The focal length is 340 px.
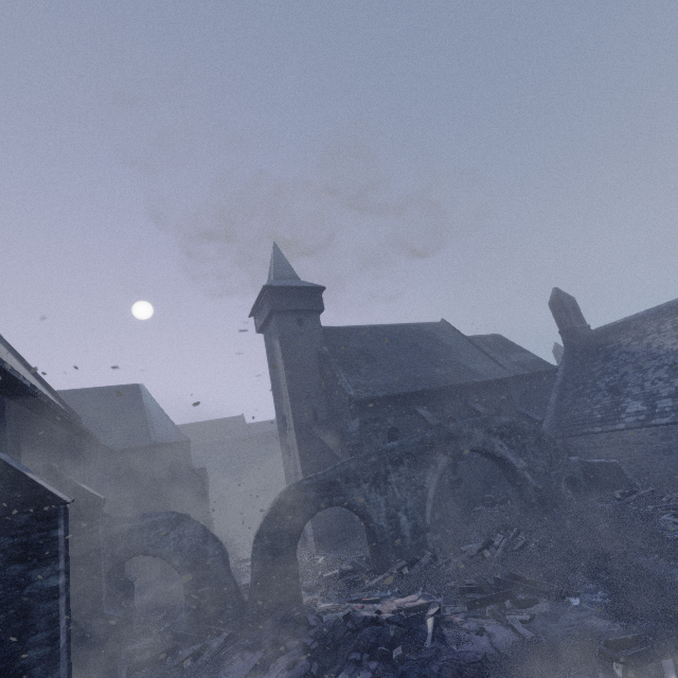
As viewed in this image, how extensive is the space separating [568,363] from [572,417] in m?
5.06

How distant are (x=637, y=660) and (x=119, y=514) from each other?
20.4m

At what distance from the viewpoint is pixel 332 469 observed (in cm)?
1293

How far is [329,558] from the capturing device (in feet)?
50.3

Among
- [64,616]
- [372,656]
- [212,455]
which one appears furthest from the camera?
[212,455]

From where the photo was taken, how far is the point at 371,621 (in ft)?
27.9

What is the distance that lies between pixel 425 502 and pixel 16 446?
507 inches

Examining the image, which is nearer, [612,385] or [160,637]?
[160,637]

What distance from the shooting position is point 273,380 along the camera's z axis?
2227 cm

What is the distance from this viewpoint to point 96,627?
316 inches

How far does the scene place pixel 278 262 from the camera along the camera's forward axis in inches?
961

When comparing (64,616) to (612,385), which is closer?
(64,616)

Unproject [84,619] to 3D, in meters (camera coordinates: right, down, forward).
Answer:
(-6.01, 6.61, 8.00)

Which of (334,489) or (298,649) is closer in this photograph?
(298,649)

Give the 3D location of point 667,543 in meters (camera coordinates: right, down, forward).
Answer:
(9.53, 5.94, 9.82)

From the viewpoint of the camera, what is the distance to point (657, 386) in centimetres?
1775

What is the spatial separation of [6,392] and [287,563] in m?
9.29

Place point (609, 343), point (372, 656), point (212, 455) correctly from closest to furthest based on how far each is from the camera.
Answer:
1. point (372, 656)
2. point (609, 343)
3. point (212, 455)

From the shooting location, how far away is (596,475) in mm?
16797

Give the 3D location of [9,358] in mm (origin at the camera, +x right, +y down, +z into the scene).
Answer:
(-10487, 623, 10773)

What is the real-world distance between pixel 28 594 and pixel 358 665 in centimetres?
635

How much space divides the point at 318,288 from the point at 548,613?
752 inches

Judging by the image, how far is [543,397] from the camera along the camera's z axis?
25766 millimetres
